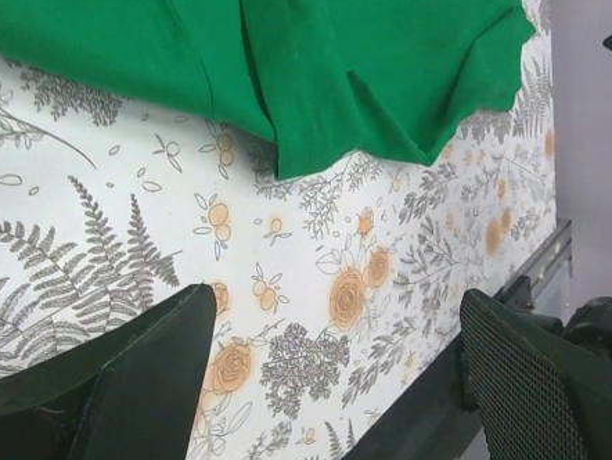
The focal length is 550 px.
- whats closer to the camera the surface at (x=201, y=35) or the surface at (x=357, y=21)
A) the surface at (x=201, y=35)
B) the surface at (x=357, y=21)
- A
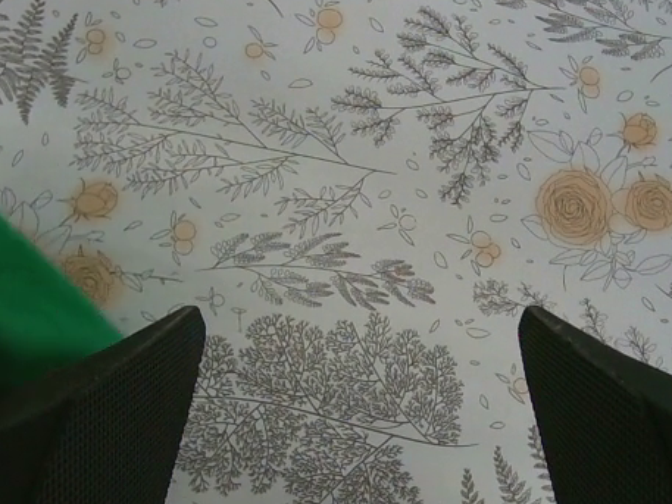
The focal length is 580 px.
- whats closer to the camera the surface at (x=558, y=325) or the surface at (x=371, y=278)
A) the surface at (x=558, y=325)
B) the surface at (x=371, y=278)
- A
